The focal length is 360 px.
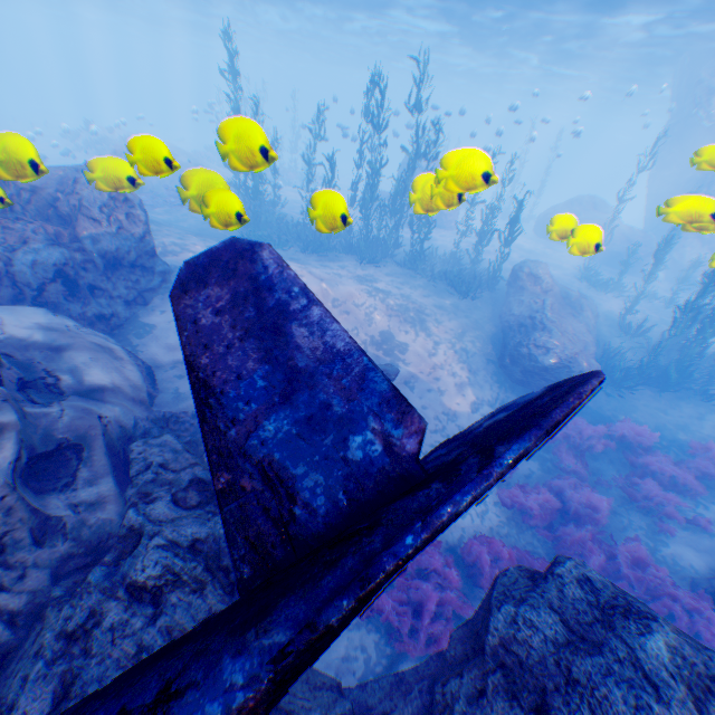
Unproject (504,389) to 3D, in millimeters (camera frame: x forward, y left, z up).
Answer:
(12648, -5198, -1127)

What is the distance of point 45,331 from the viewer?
6.07 metres

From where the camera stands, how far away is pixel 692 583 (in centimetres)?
762

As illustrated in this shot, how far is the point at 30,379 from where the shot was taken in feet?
18.5

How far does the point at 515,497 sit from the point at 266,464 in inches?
349

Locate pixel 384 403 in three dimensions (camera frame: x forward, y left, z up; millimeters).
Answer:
(2619, -201, -340)

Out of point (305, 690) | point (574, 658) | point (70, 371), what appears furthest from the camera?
point (70, 371)

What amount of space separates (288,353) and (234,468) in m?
0.91

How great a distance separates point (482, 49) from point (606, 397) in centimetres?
3300

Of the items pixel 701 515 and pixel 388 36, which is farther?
pixel 388 36

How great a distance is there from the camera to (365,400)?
2.63 meters

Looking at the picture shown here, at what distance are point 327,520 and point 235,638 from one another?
0.80 metres

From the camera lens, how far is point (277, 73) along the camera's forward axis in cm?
7681

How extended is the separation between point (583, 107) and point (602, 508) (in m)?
62.0

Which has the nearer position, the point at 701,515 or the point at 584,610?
the point at 584,610

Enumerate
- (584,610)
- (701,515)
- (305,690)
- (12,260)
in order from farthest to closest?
1. (701,515)
2. (12,260)
3. (305,690)
4. (584,610)

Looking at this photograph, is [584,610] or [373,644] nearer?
[584,610]

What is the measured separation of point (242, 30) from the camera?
4072cm

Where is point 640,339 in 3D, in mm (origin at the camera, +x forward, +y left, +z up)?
(16000, -12675, 825)

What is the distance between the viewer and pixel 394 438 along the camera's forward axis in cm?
255

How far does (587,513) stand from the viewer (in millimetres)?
9398

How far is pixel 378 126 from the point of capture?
14.6 m

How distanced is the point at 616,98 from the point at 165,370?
55.3 m
